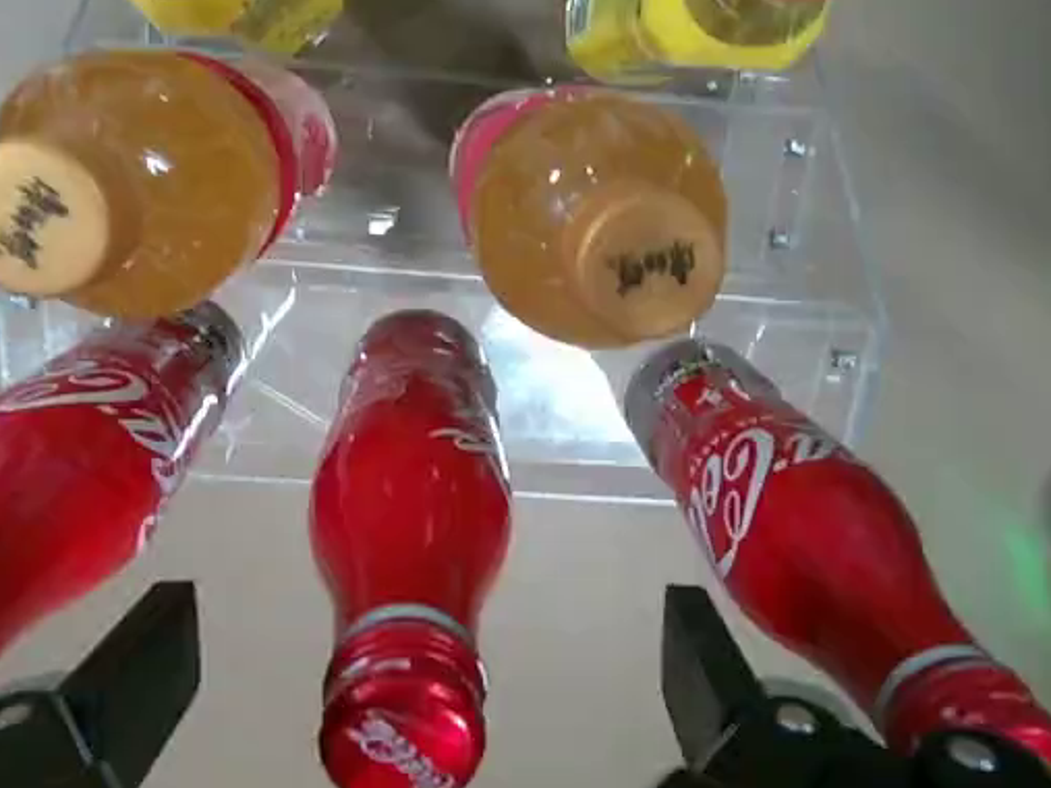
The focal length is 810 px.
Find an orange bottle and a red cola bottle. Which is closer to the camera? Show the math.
Orange bottle: at (591, 206), depth ≈ 15.5 cm
Red cola bottle: at (813, 544), depth ≈ 19.0 cm
Comparison: 15.5 < 19.0
Closer to the camera: orange bottle
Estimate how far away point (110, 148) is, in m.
0.166
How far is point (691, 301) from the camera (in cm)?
15.6
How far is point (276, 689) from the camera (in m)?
0.525
